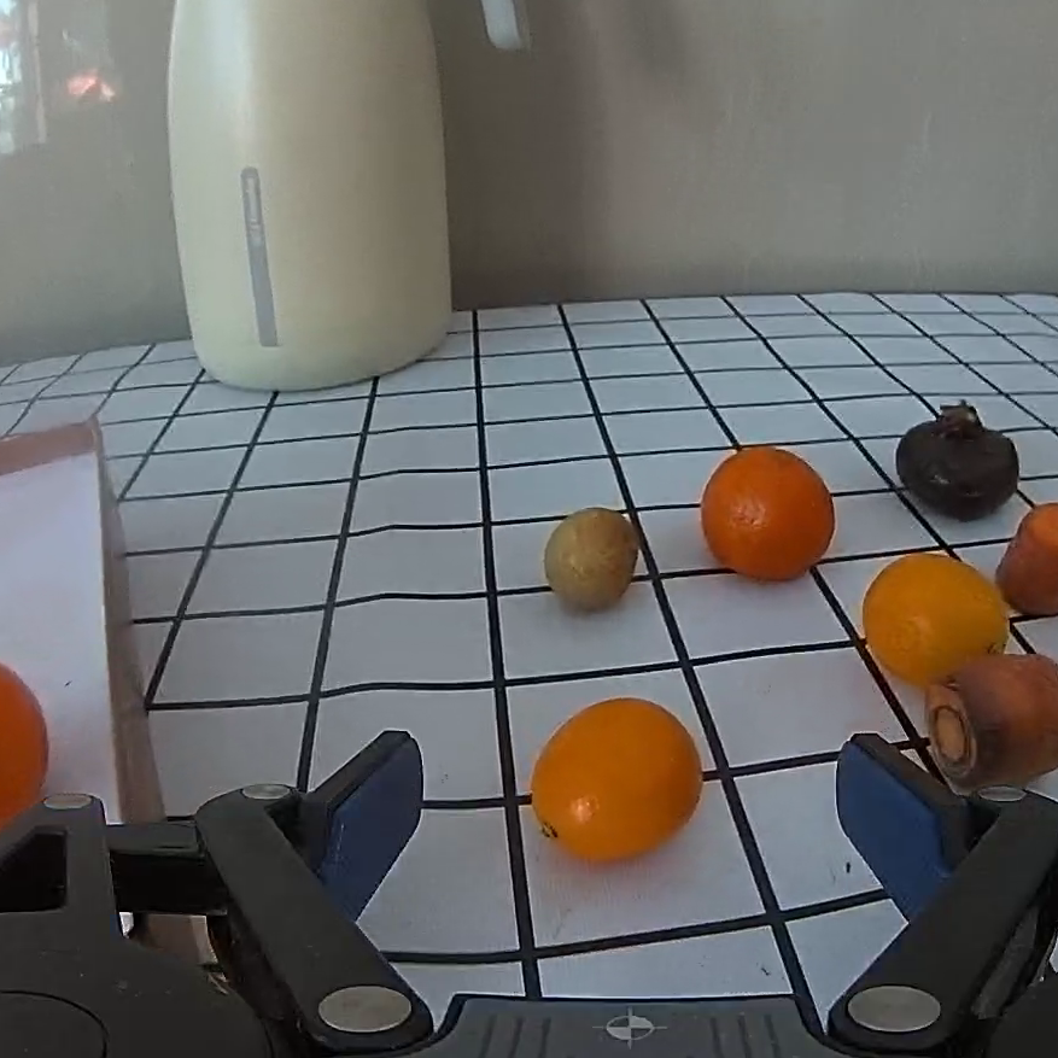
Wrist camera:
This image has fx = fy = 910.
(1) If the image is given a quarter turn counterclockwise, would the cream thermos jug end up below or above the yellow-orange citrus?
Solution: Below
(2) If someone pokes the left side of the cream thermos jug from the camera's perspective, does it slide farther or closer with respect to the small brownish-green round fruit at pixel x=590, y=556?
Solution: Closer
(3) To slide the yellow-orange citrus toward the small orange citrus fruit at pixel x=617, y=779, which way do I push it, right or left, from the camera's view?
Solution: Left
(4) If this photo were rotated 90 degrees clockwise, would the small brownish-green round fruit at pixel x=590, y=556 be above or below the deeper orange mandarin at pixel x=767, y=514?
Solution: Above
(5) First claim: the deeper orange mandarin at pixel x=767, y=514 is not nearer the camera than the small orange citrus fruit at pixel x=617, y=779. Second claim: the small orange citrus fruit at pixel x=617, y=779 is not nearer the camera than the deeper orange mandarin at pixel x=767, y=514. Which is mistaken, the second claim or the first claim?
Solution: The second claim
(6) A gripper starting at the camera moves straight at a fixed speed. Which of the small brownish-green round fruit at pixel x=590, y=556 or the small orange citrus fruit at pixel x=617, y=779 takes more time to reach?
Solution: The small brownish-green round fruit
